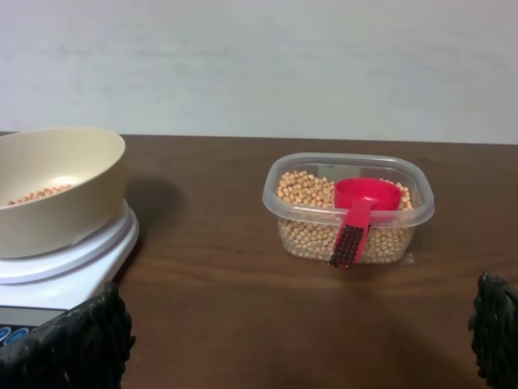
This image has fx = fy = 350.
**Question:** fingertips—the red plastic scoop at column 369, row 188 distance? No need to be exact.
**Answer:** ~28 cm

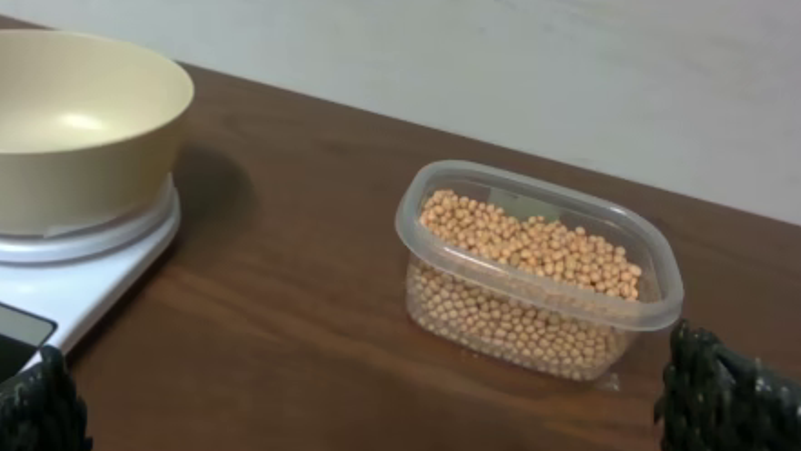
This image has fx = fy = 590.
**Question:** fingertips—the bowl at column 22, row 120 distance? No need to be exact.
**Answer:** ~38 cm

